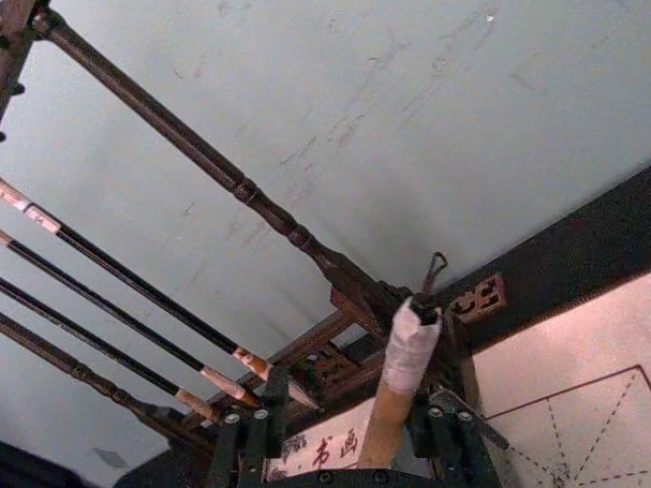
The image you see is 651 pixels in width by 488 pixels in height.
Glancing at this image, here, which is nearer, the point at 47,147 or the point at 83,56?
the point at 83,56

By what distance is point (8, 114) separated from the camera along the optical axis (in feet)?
1.199

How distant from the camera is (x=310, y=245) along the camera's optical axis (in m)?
0.246

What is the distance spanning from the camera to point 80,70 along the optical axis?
331mm

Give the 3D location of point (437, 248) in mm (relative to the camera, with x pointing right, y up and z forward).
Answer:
(99, -4, 374)

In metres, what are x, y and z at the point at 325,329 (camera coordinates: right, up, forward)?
(0.000, -0.058, 0.283)

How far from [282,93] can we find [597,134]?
0.744 ft

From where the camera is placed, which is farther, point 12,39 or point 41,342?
point 41,342

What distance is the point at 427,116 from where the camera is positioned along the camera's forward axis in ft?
1.008

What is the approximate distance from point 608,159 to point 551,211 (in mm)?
53

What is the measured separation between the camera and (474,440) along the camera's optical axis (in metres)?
0.128

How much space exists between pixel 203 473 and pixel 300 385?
0.156 m

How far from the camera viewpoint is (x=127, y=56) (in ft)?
1.038

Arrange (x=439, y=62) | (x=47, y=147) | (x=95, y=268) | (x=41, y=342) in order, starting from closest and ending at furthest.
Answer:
1. (x=439, y=62)
2. (x=41, y=342)
3. (x=47, y=147)
4. (x=95, y=268)

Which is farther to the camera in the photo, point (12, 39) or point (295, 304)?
point (295, 304)

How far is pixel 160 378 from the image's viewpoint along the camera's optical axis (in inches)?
12.98

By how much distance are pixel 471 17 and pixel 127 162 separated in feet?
0.978

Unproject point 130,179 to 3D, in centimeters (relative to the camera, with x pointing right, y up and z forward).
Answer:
(-17.8, 5.9, 38.5)

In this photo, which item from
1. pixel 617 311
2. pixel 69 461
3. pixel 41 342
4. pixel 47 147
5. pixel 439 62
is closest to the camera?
pixel 617 311

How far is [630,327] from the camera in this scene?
23.0 cm

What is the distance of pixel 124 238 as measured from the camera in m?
0.432

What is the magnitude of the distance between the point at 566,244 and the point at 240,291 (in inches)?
12.06

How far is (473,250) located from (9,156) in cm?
43.5
